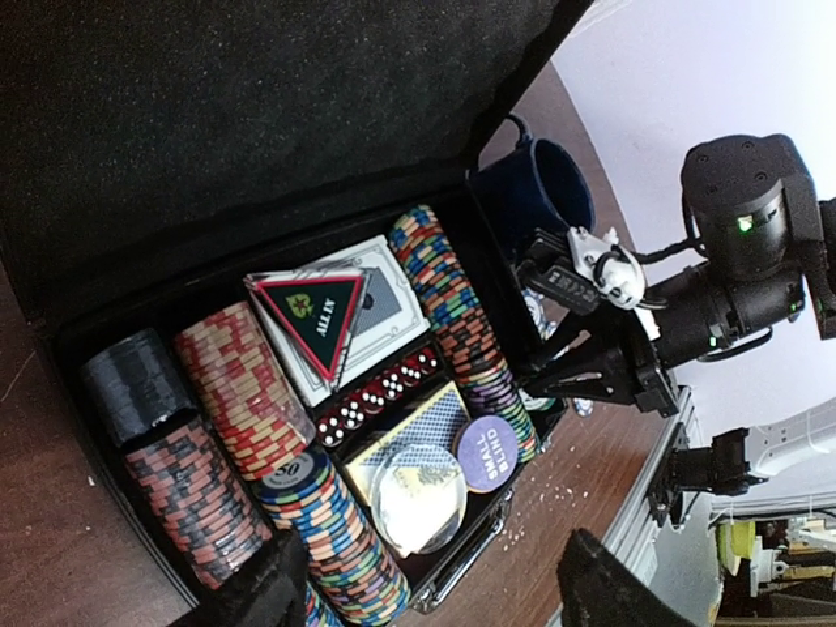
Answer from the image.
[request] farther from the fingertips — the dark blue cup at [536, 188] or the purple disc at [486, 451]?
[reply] dark blue cup
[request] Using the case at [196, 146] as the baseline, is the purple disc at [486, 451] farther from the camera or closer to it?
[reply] farther
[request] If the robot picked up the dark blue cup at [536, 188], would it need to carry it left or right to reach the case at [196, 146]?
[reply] left
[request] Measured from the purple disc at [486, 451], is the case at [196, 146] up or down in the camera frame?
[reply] up
